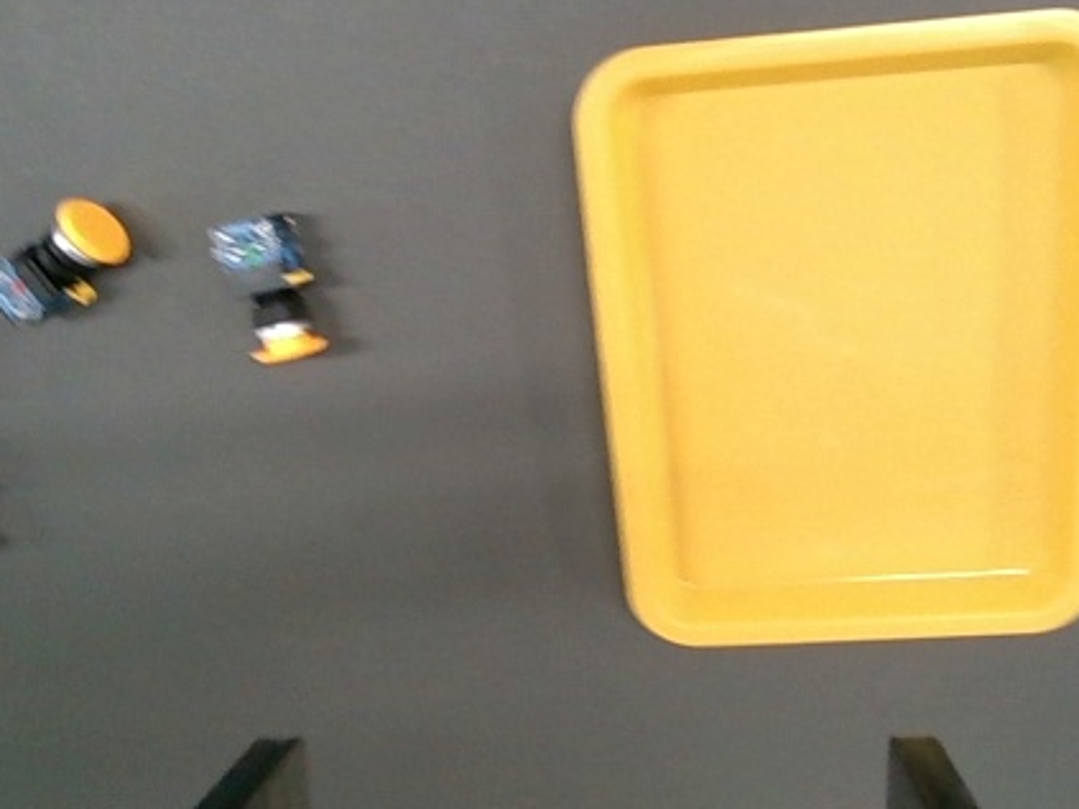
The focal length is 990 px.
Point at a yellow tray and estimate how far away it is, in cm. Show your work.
Location: (858, 317)
Edges: (848, 29), (890, 638)
Apparent size = √((890 − 848)² + (638 − 29)²) = 610 px
Actual size ≈ 33.3 cm
Distance from the camera = focal length × actual size ÷ apparent size = 990 × 33.3 ÷ 610 = 54.0 cm
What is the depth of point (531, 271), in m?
0.546
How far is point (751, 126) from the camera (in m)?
0.506
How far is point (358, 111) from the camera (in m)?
0.525
